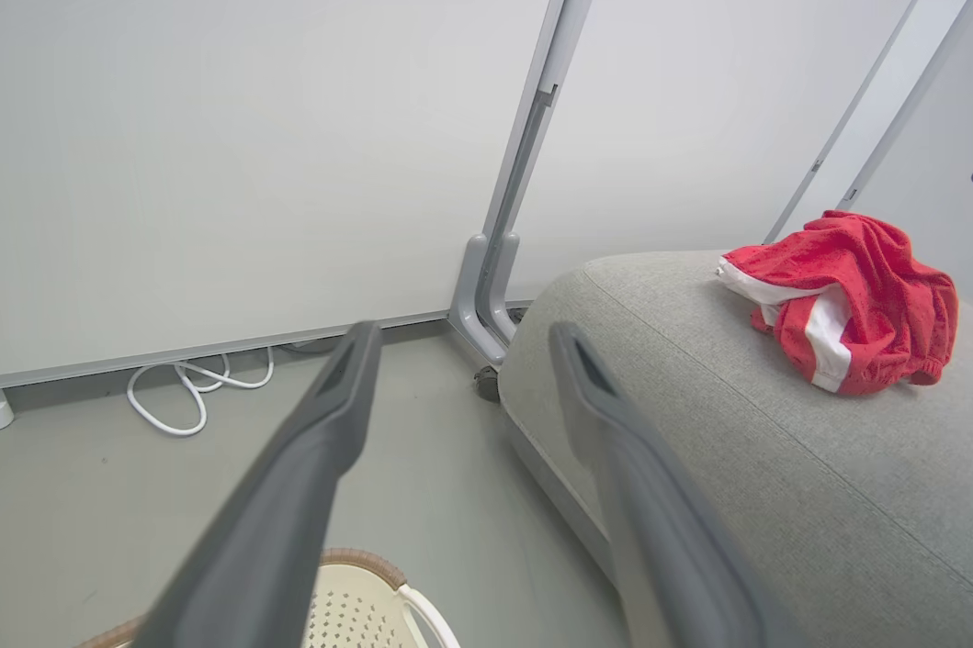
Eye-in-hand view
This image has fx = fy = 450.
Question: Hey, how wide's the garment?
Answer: 17.8 cm.

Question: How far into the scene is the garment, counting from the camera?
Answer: 36.4 cm.

